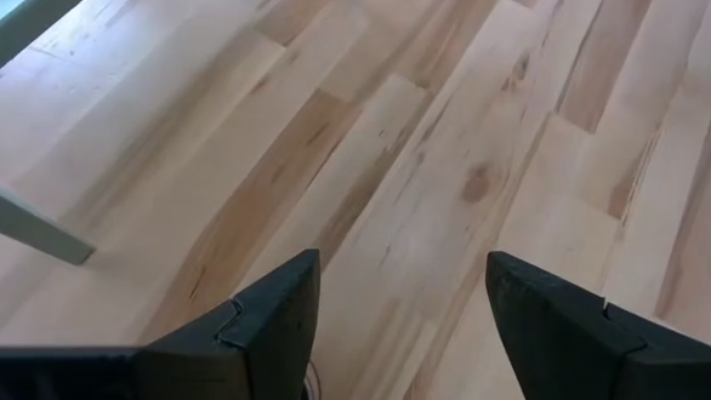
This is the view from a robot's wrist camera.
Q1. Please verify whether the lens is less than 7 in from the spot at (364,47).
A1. no

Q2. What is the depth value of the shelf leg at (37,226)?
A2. roughly 8.6 in

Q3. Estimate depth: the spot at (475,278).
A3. roughly 11.1 in

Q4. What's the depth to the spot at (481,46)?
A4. roughly 14.2 in

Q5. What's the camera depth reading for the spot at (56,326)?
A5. roughly 10.0 in

